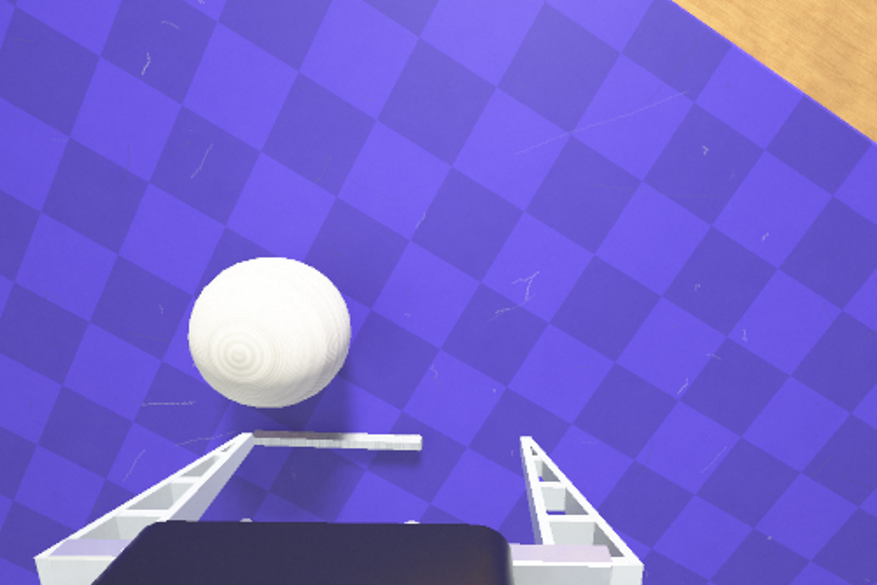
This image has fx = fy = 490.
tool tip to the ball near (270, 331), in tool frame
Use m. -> Left 0.036 meters, up 0.040 meters, back 0.000 meters
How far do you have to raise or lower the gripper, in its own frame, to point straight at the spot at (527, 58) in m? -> Up 0.133 meters
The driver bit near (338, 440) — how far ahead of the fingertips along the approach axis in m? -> 0.045 meters
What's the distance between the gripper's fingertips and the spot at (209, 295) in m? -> 0.078 meters
